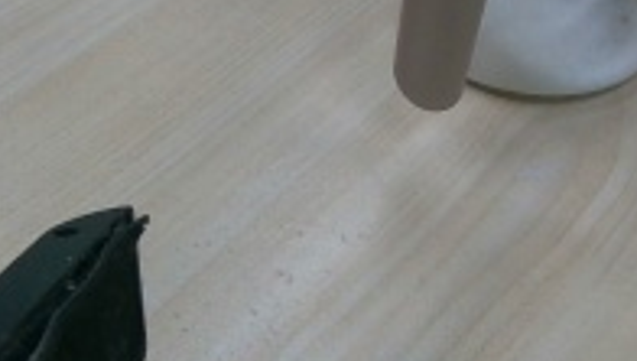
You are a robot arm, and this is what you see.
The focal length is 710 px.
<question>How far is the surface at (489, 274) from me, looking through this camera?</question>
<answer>Close to 0.164 meters.</answer>
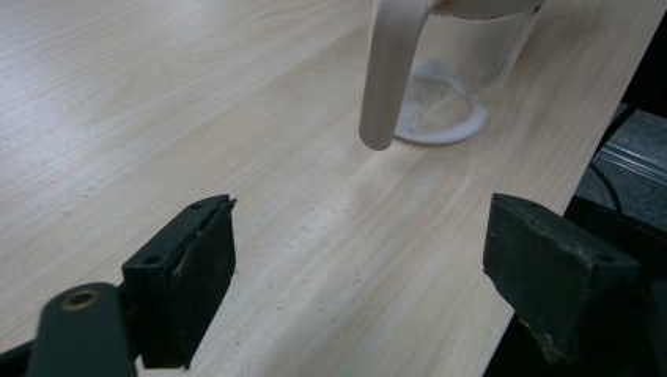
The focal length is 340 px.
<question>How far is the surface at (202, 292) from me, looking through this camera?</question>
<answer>Close to 0.075 meters.</answer>
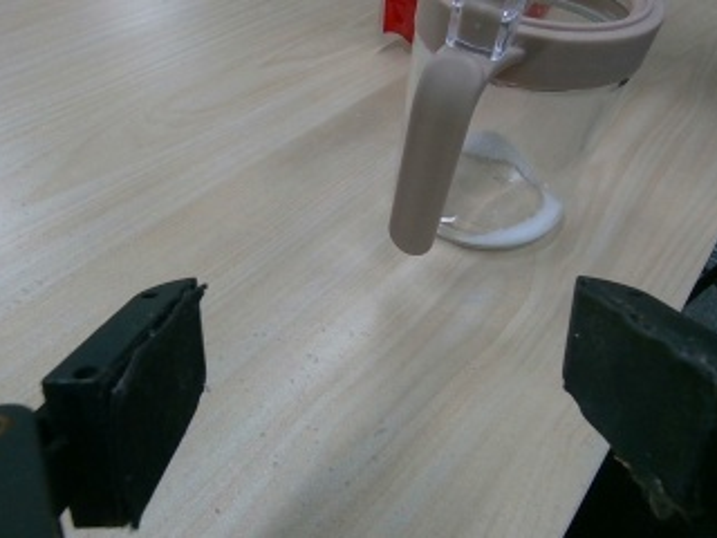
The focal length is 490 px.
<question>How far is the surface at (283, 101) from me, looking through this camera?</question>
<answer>Close to 0.278 meters.</answer>
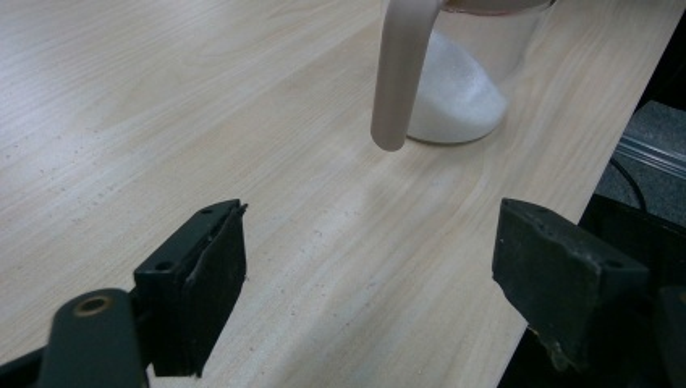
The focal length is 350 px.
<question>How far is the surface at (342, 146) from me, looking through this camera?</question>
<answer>Close to 0.201 meters.</answer>
